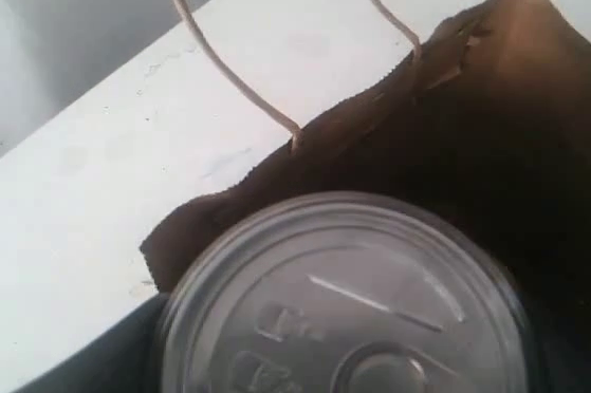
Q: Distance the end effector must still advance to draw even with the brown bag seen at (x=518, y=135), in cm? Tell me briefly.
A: Around 21.4 centimeters to go.
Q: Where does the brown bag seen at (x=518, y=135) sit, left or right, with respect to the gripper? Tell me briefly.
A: Right, no doubt.
